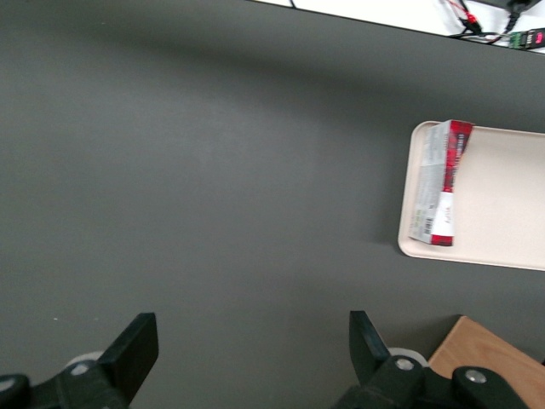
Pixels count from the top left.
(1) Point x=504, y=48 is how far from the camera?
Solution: 632 mm
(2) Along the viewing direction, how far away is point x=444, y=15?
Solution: 628 mm
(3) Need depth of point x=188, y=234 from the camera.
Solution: 658 mm
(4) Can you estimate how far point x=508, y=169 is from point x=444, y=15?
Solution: 323 mm
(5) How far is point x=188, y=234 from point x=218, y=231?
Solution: 60 mm
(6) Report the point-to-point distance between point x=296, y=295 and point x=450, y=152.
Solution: 384 mm
